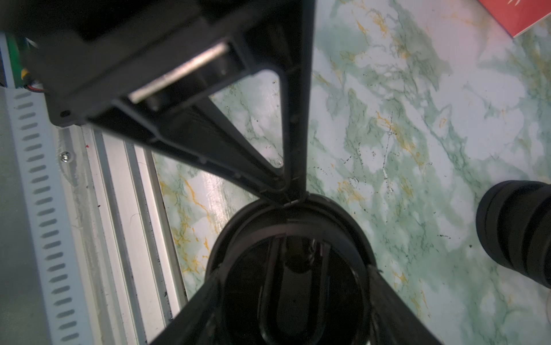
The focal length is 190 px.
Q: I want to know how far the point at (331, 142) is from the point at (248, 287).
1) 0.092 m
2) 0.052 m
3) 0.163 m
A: 3
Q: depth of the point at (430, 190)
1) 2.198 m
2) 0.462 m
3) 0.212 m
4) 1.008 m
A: 3
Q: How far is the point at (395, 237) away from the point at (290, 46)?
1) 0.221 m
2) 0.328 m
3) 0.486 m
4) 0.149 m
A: 1
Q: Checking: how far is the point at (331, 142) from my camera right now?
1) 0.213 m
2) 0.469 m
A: 1
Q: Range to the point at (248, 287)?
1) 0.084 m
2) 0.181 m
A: 1
